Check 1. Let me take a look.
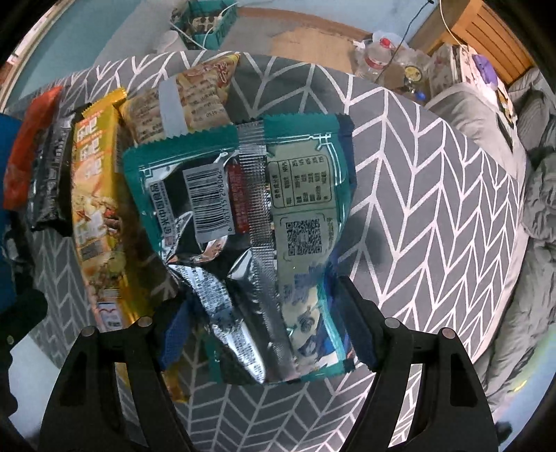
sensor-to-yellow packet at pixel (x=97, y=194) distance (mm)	91
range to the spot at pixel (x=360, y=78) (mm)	113
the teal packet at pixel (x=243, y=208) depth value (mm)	79
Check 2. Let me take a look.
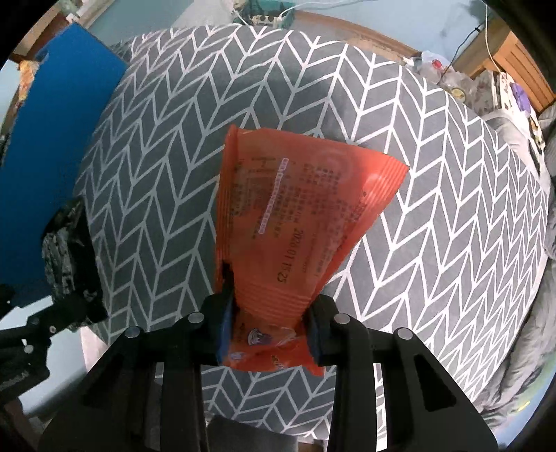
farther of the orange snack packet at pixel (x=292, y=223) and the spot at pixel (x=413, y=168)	spot at pixel (x=413, y=168)
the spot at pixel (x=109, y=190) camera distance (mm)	162
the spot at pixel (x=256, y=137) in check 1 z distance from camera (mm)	72
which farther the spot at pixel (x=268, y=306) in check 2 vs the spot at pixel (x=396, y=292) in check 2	spot at pixel (x=396, y=292) in check 2
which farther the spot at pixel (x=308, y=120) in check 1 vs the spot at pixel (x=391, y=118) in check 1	spot at pixel (x=391, y=118) in check 1
